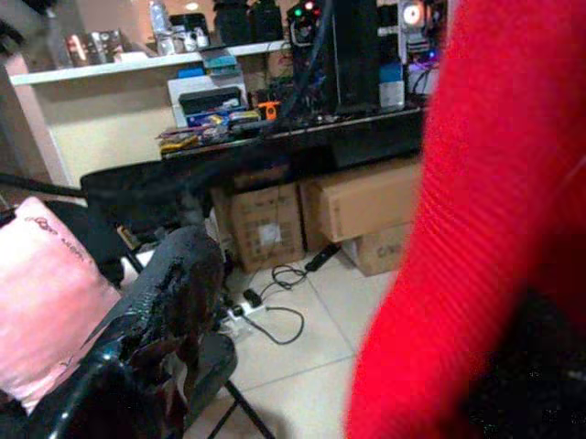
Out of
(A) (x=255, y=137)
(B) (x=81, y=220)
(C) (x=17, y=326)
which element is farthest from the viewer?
(A) (x=255, y=137)

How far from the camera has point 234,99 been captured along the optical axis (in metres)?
1.641

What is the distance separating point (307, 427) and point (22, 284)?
29.79 inches

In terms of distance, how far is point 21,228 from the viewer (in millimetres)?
699

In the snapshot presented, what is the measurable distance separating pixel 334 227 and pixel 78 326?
39.58 inches

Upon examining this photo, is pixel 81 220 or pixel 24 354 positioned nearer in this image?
pixel 24 354

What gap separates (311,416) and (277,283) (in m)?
0.709

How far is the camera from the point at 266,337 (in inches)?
53.49

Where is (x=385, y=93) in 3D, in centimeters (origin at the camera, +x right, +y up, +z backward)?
(35.7, 45.5, -137.7)

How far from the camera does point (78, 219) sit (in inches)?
33.23

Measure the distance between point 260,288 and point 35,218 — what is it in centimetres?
104.1

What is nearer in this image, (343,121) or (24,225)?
(24,225)

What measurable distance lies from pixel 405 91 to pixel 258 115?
608mm

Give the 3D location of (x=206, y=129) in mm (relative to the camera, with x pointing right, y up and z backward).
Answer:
(-317, 323, -1392)

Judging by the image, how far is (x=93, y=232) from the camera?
2.803 ft

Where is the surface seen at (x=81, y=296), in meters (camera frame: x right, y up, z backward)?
(-0.399, -0.157, -0.705)

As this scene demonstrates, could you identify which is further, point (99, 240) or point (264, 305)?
point (264, 305)

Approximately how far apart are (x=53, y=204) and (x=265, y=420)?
0.780m

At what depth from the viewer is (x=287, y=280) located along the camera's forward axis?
1.681 metres

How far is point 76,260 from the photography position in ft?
2.406

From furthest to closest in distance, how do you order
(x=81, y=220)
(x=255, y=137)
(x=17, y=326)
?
(x=255, y=137)
(x=81, y=220)
(x=17, y=326)

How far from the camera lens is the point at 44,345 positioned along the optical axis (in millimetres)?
639

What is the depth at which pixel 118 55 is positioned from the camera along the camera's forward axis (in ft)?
5.662
